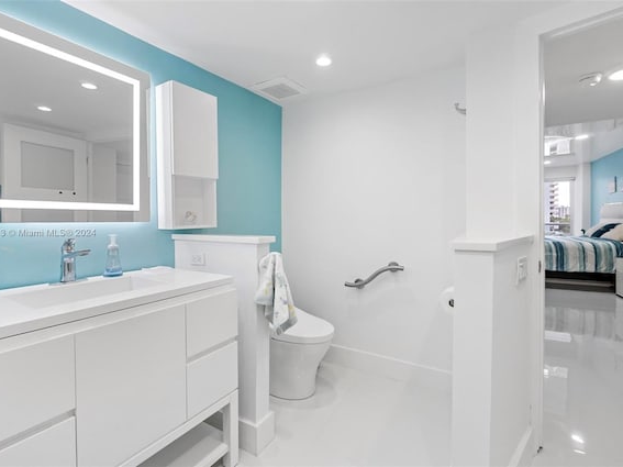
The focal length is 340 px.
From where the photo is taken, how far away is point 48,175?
1.60 meters

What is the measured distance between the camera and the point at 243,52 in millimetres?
2127

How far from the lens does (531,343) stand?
5.98ft

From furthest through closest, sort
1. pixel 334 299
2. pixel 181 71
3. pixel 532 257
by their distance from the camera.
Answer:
pixel 334 299, pixel 181 71, pixel 532 257

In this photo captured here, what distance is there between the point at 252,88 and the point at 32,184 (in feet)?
5.48

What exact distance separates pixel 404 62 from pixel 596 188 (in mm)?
7829

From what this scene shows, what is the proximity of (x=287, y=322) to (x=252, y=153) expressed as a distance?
159 cm

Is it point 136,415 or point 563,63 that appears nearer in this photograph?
point 136,415

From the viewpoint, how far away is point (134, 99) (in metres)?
1.93

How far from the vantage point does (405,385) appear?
2.50 m

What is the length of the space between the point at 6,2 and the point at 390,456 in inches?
109

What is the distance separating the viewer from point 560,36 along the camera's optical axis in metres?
1.78

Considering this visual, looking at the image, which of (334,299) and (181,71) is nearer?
(181,71)

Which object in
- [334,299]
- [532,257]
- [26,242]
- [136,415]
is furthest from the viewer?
[334,299]

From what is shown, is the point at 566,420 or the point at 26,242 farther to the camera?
the point at 566,420

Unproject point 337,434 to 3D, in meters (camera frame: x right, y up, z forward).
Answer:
(0.15, -1.14, 1.91)

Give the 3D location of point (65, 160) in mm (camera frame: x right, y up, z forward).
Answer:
(-1230, 362, 1666)

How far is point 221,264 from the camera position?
1.91 metres

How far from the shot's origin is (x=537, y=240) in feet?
5.94

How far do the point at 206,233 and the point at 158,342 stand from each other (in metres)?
1.21

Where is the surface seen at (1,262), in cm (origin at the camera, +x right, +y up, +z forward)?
(-134, -12, 143)

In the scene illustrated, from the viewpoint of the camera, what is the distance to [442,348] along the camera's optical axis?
2.43 meters

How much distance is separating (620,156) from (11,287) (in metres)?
9.00
